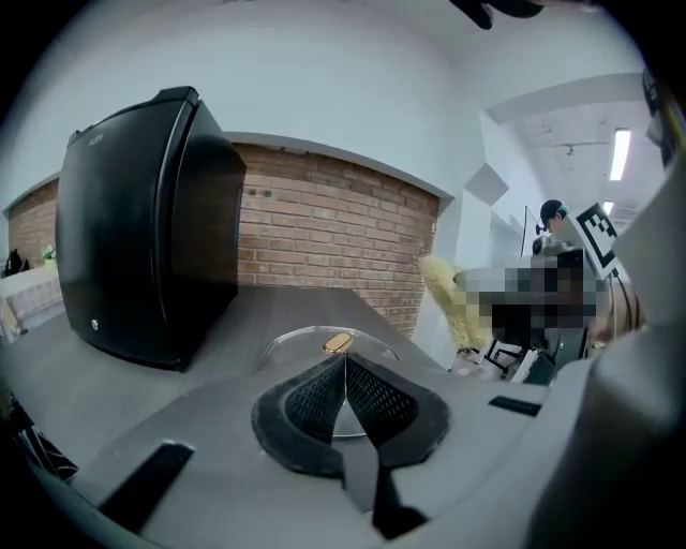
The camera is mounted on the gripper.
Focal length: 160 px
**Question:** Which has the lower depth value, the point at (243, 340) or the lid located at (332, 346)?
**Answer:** Should be the lid located at (332, 346).

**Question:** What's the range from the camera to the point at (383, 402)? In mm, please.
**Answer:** Roughly 70mm.

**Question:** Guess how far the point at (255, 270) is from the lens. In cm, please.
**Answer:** Somewhere near 73.3cm.

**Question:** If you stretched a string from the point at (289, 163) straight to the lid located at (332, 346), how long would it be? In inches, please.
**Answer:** 31.9in or so.

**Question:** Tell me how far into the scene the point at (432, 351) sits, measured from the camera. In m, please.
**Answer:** Approximately 1.037m.

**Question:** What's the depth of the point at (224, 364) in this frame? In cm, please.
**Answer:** 25.9cm from the camera.

